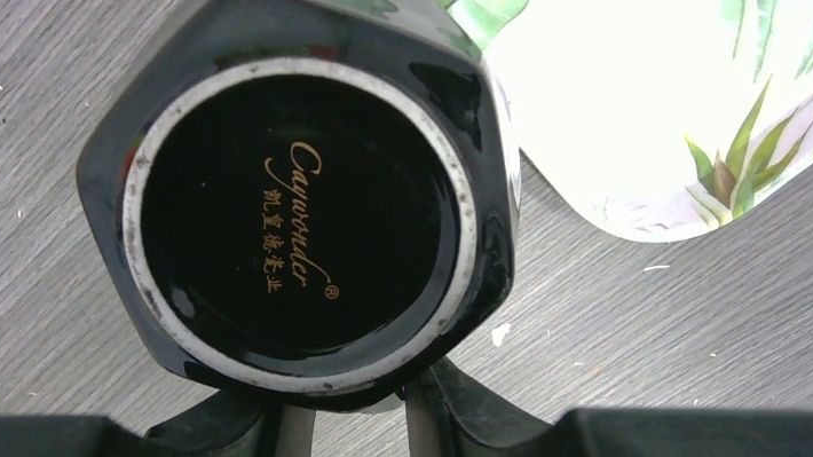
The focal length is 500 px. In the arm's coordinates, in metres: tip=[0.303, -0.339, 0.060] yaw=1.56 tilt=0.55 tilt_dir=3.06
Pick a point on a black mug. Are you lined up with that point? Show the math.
Black mug: at (298, 165)
Where the gripper would land: (356, 290)
Gap right in the picture ≈ -0.011 m
Gap up in the picture ≈ 0.057 m
Picture right, in the arm's axes = (cos(yaw), sin(yaw)) = (cos(1.56), sin(1.56)) = (0.011, 1.000)
Picture up, in the arm's axes = (-sin(yaw), cos(yaw)) = (-1.000, 0.011)
Move = gap right × picture right + gap up × picture up = -0.011 × (0.011, 1.000) + 0.057 × (-1.000, 0.011) = (-0.057, -0.010) m
Goal = tip + move = (0.303, -0.339) + (-0.057, -0.010) = (0.246, -0.349) m
Length of the move = √((-0.057)² + (-0.010)²) = 0.058 m
Lined up (within 0.02 m)? 0.058 ≥ 0.02, so no
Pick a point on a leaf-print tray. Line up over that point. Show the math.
Leaf-print tray: at (683, 96)
Where the gripper would land: (356, 290)
Gap right in the picture ≈ 0.108 m
Gap up in the picture ≈ 0.069 m
Picture right, in the arm's axes = (cos(yaw), sin(yaw)) = (cos(1.56), sin(1.56)) = (0.011, 1.000)
Picture up, in the arm's axes = (-sin(yaw), cos(yaw)) = (-1.000, 0.011)
Move = gap right × picture right + gap up × picture up = 0.108 × (0.011, 1.000) + 0.069 × (-1.000, 0.011) = (-0.068, 0.109) m
Goal = tip + move = (0.303, -0.339) + (-0.068, 0.109) = (0.235, -0.230) m
Length of the move = √((-0.068)² + 0.109²) = 0.128 m
Lined up before the move (within 0.02 m)? 0.128 ≥ 0.02, so no
